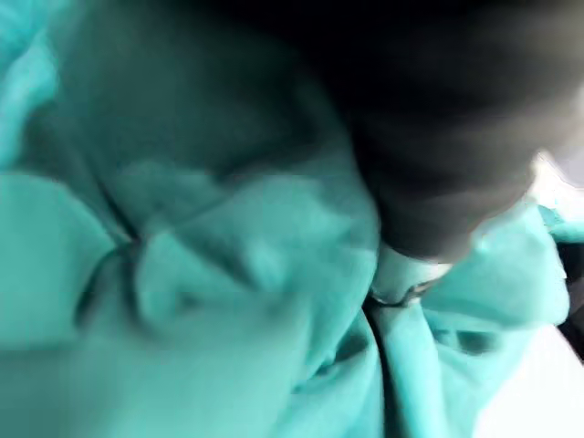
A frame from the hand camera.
How much distance lies between the spot at column 194, row 312 and the spot at column 44, row 68, point to point?
1) 0.042 m 2) 0.074 m 3) 0.014 m 4) 0.024 m
Answer: 2)
What's the length of the vector from the spot at column 30, row 216 to the spot at column 44, row 67?
1) 0.025 m 2) 0.010 m 3) 0.016 m 4) 0.040 m
Answer: 4)
What's the depth to the spot at column 194, row 312?
1) 0.062 m 2) 0.297 m 3) 0.136 m 4) 0.029 m
Answer: 1)
distance the spot at column 264, row 365 and the spot at column 265, row 384
Answer: 0.004 m.
Please report the distance between the lens and the spot at column 44, row 68.
1) 0.070 m 2) 0.044 m
Answer: 1)
Please tell me the depth of the spot at column 30, row 216 as seen from the camera.
1) 0.062 m 2) 0.042 m 3) 0.028 m
Answer: 1)
Is the spot at column 264, row 365 at less than 0.03 m from the camera?
1) Yes 2) No
Answer: 2)
